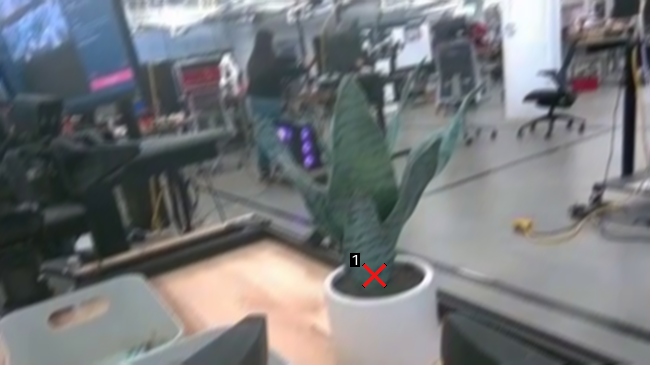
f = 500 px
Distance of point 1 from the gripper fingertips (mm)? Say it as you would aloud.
two hundred ninety-nine millimetres

